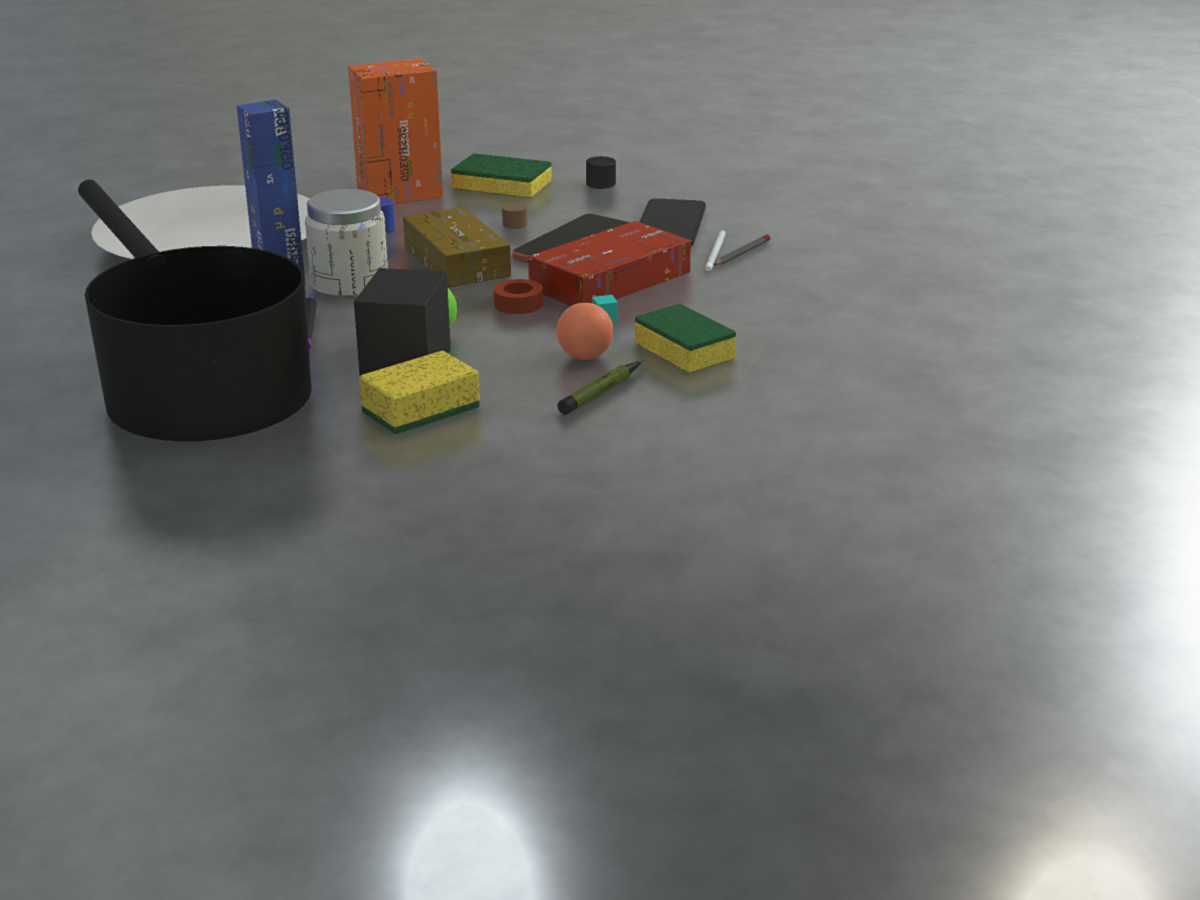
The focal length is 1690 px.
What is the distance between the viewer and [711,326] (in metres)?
1.685

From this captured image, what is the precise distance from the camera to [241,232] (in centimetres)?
200.8

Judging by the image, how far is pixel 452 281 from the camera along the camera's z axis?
185.9 centimetres

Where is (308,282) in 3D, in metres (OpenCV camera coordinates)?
(-0.324, -0.186, 1.876)

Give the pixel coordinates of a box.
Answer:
[457, 246]

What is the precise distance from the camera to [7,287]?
1.868 metres

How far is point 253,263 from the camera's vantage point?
5.422ft

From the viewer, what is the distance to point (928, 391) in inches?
63.73

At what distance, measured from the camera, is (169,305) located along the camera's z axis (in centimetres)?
166.4

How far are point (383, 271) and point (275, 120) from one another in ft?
0.764

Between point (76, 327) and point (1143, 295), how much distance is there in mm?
1141

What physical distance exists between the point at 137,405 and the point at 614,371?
446mm

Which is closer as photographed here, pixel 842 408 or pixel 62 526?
pixel 62 526

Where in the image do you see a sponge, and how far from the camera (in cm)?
[685, 337], 166.1 cm

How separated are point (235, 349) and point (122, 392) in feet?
0.388

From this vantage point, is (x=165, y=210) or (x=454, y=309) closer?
(x=454, y=309)

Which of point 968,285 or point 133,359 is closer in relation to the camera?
point 133,359

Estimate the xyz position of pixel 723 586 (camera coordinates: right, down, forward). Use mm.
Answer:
(96, 106, 1310)

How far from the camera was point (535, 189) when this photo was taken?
6.992 ft
